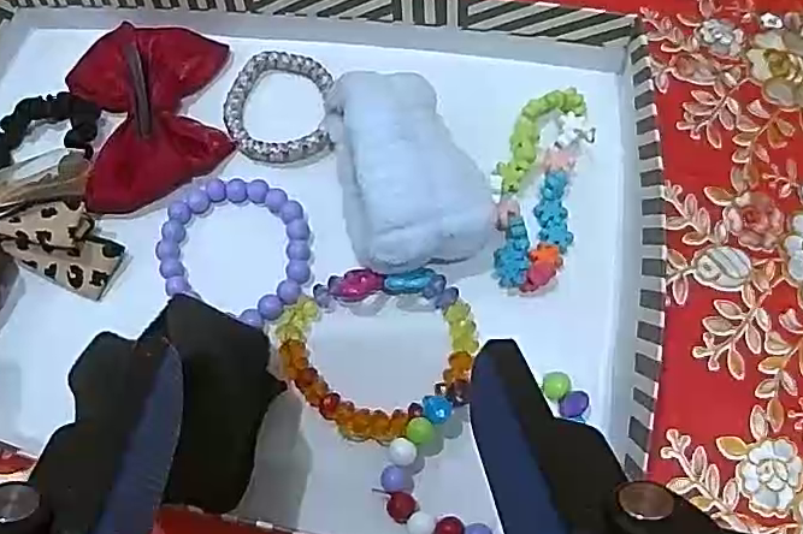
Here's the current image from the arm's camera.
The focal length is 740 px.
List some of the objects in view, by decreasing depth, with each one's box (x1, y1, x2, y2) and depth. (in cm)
red bow hair clip: [65, 22, 235, 214], 33.7 cm
purple beaded bracelet: [155, 178, 312, 327], 30.9 cm
colorful beaded bracelet: [491, 89, 595, 293], 26.4 cm
light blue plush scrunchie: [325, 72, 492, 273], 25.8 cm
colorful beaded bracelet: [273, 268, 478, 443], 23.6 cm

